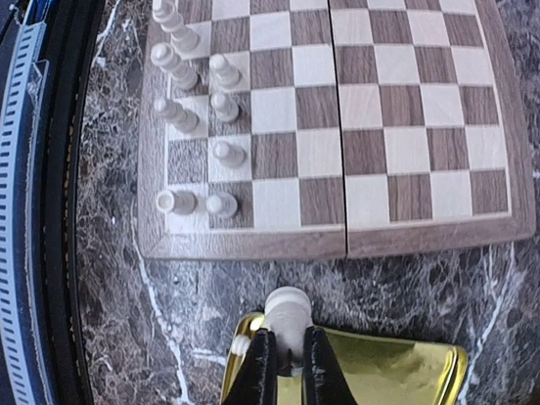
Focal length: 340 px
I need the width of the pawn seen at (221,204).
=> 1.5 cm
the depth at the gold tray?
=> 21.3 cm
